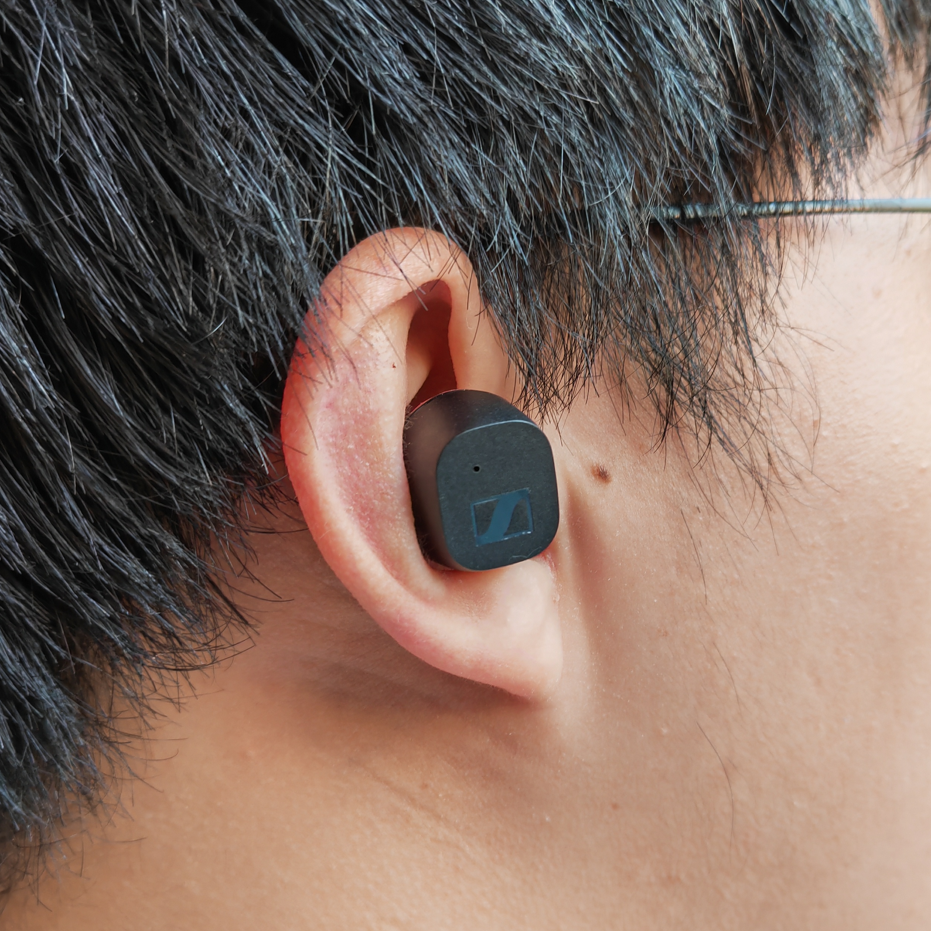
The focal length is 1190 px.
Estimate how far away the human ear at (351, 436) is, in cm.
15.8
